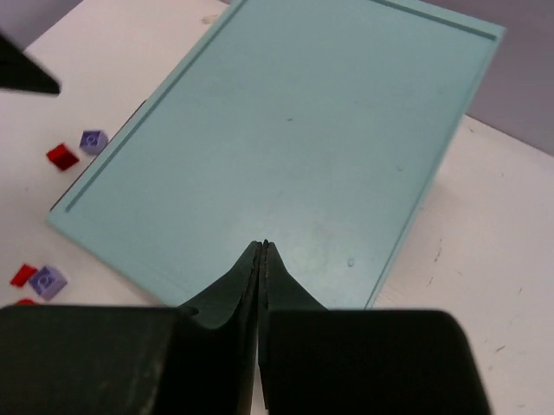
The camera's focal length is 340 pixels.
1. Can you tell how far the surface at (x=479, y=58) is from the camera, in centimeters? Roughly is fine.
Estimated at 27 centimeters.
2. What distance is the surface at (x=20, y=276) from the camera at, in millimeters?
That's 465 millimeters.
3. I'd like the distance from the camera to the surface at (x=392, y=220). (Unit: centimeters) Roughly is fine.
The camera is 23 centimeters from the surface at (x=392, y=220).
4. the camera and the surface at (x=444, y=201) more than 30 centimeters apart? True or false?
true
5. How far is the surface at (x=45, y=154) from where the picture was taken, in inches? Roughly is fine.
Around 22 inches.
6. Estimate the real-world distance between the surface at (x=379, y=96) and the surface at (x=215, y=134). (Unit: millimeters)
Looks like 133 millimeters.
